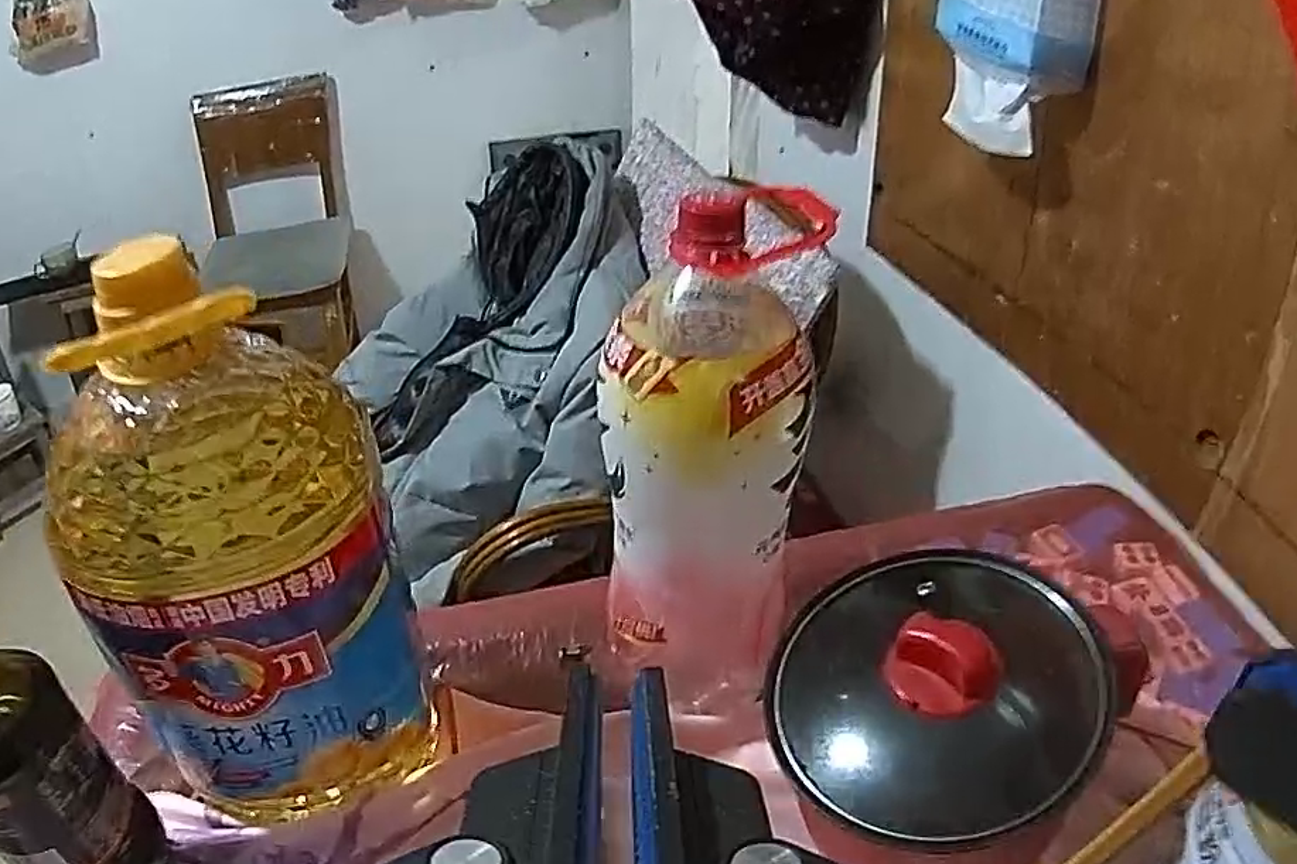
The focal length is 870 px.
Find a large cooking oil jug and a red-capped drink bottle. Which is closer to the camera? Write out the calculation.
Large cooking oil jug: pixel (238, 532), depth: about 33.0 cm
Red-capped drink bottle: pixel (705, 433), depth: about 38.1 cm
Compare the depths: 33.0 < 38.1
Answer: large cooking oil jug
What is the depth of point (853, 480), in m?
1.36
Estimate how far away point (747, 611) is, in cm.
46.3
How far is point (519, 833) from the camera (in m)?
0.09
